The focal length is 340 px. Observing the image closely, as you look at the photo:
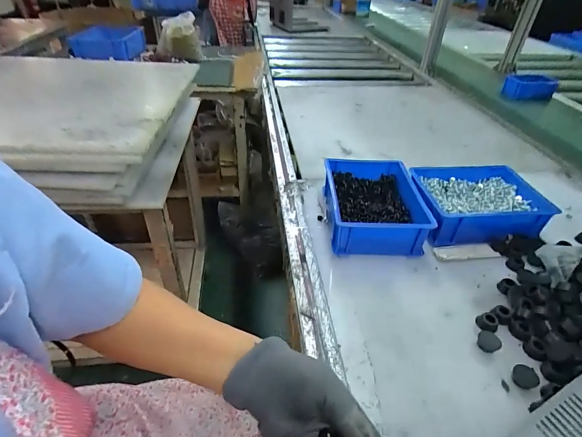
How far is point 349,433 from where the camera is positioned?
0.27m

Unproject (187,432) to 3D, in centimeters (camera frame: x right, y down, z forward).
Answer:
(-11.9, 24.4, 38.4)

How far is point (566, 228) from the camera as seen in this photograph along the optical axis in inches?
24.00

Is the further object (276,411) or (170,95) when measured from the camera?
(170,95)

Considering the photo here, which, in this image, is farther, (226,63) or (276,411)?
(226,63)

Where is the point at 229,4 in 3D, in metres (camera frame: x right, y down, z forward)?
(-0.301, -1.048, 1.648)

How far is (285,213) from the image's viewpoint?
23.07 inches

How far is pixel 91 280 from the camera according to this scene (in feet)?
0.88

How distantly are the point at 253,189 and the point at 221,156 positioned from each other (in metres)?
0.57

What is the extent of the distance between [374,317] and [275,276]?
1030 mm

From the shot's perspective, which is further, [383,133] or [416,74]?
[416,74]

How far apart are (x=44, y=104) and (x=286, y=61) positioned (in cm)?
98.4

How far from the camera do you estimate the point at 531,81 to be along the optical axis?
1118 mm

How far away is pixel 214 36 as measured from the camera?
186.8 cm

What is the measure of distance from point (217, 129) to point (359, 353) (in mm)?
1311

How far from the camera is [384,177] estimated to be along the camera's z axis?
635 mm

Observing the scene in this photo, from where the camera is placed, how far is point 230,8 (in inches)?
66.10

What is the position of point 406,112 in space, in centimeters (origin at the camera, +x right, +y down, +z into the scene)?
(36.1, -33.2, 105.5)

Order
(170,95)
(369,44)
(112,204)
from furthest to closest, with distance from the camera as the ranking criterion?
(369,44) → (170,95) → (112,204)

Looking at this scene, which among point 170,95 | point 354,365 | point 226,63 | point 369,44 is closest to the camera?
point 354,365

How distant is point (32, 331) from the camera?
0.23m

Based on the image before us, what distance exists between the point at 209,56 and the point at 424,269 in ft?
4.21

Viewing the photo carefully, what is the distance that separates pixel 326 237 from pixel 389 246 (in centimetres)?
10.1
